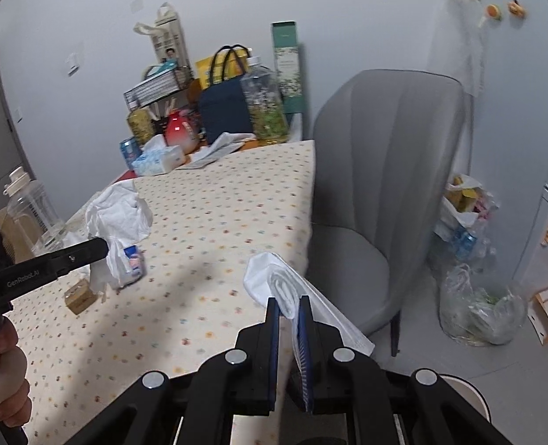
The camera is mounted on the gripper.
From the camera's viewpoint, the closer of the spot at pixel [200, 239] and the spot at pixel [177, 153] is the spot at pixel [200, 239].
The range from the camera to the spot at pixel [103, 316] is 28.7cm.
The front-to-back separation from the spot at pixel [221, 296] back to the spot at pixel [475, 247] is 49.7cm.
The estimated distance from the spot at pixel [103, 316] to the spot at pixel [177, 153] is 51.5cm.
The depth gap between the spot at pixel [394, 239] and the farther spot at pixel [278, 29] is 19.0cm.
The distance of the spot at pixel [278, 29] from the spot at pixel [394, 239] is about 78.7cm.
